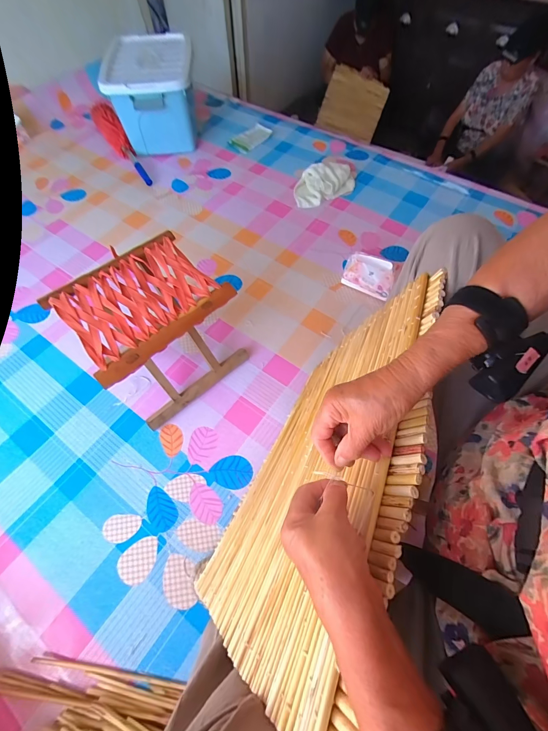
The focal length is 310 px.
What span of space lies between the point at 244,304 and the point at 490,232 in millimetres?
598

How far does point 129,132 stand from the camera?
3.554 feet

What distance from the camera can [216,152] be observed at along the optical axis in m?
1.143

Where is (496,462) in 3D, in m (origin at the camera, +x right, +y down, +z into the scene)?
(0.195, 0.084, 0.276)

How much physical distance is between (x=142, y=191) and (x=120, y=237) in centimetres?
19.2

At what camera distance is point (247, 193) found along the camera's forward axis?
104.6 cm

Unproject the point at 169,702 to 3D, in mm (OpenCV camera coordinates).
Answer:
(-165, 528, 494)

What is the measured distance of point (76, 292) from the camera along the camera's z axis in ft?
1.885

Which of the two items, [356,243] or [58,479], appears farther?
[356,243]

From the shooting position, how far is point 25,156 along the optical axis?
1.117 meters

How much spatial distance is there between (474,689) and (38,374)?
0.907 m

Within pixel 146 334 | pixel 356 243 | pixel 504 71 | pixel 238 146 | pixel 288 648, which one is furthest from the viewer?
pixel 504 71

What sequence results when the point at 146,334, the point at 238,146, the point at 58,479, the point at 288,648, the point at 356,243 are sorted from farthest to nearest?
the point at 238,146
the point at 356,243
the point at 58,479
the point at 146,334
the point at 288,648

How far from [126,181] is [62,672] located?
1.283 meters

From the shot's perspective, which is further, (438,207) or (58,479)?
(438,207)

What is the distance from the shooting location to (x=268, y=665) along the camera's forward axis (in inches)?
11.47

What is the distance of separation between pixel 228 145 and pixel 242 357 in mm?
891

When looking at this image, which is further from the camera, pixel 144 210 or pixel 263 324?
pixel 144 210

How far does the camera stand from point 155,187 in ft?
3.465

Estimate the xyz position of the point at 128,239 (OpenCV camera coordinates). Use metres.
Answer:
(-0.463, -0.401, 1.001)

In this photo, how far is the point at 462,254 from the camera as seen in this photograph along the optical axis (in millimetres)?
389

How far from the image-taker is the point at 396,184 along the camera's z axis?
3.393 ft

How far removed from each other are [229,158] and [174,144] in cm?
19.4
